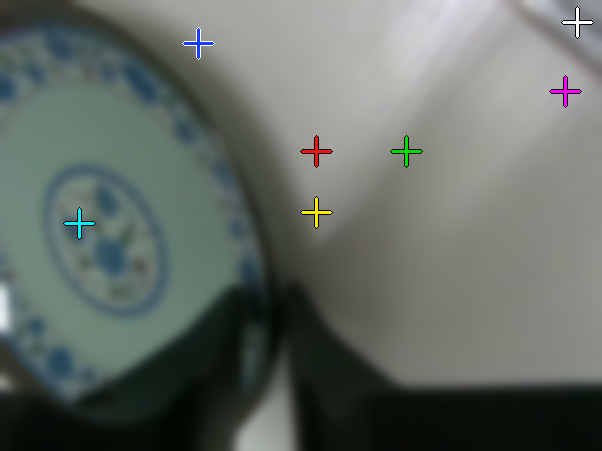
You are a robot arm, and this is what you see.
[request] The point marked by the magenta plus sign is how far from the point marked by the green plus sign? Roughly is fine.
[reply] 3 cm
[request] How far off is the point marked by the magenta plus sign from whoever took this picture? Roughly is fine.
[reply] 11 cm
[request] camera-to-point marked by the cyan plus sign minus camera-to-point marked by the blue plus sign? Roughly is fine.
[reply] 3 cm
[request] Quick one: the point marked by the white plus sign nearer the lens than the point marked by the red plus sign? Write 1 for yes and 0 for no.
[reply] 1
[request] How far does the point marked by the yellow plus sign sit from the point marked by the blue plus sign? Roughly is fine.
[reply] 5 cm
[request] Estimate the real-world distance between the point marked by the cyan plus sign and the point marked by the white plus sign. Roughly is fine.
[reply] 15 cm
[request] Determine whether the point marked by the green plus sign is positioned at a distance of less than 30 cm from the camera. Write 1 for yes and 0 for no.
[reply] 1
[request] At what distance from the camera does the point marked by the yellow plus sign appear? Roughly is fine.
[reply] 14 cm
